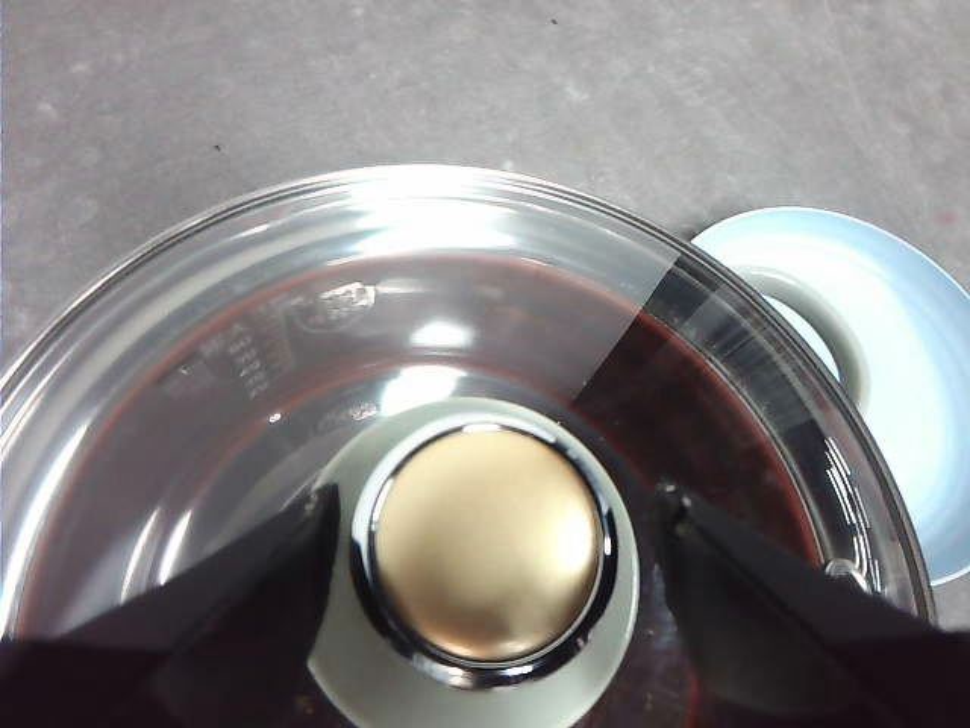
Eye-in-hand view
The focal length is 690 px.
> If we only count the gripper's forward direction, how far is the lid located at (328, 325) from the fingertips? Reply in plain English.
96 mm from the fingertips.
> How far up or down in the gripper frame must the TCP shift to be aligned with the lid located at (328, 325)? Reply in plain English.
I'd say 6 mm up.
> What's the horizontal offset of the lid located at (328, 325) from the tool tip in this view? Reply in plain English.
Roughly 54 mm left.
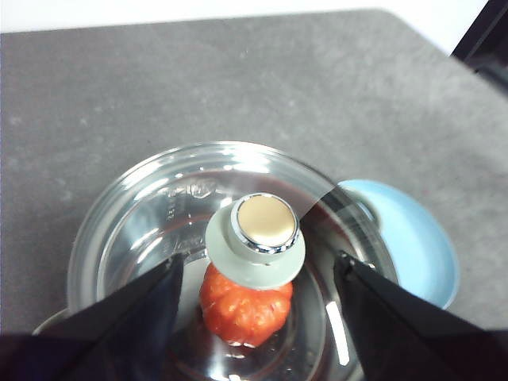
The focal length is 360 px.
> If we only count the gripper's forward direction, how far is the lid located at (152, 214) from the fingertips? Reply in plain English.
169 mm from the fingertips.
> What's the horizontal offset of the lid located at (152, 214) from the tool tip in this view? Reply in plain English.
Roughly 92 mm left.
